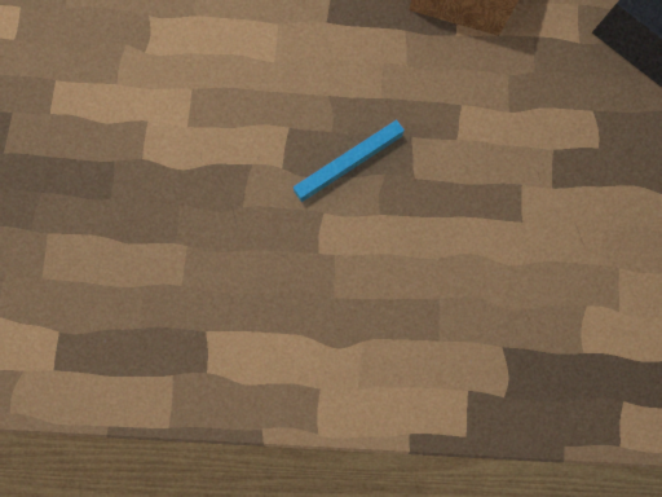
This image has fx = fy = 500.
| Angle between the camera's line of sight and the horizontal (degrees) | 78° |
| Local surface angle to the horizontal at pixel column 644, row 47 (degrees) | 90° |
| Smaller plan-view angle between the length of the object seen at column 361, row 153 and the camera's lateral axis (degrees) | 35° |
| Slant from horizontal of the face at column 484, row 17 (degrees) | 90° |
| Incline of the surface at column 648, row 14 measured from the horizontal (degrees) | 0° |
